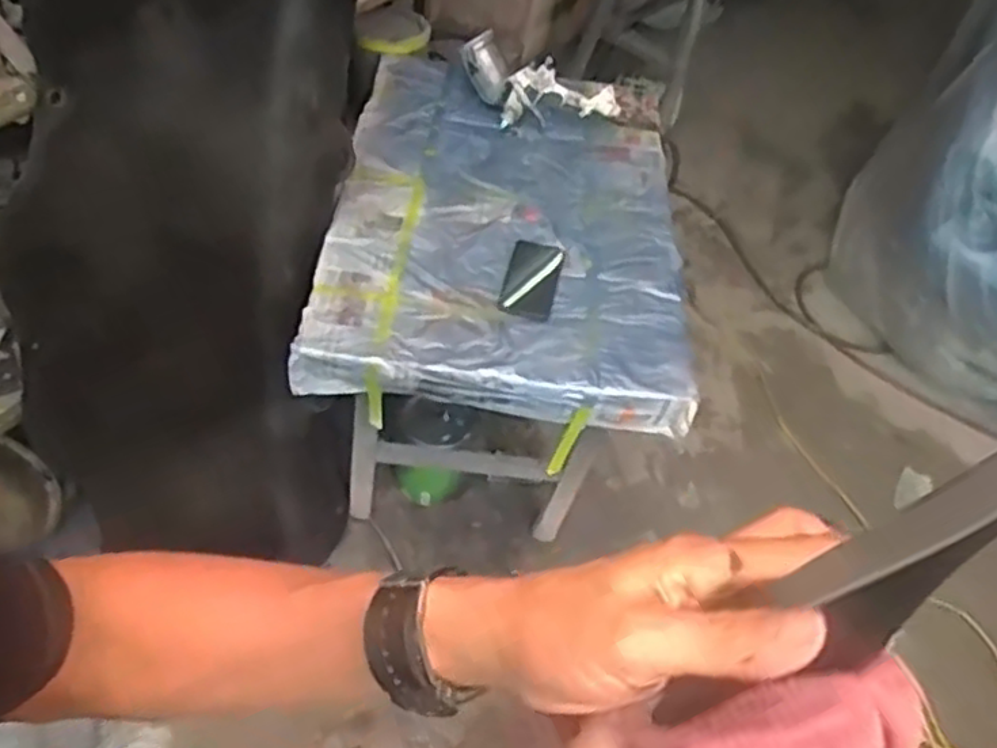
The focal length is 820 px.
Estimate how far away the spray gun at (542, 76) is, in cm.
156.6
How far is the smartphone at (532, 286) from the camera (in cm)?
134.1
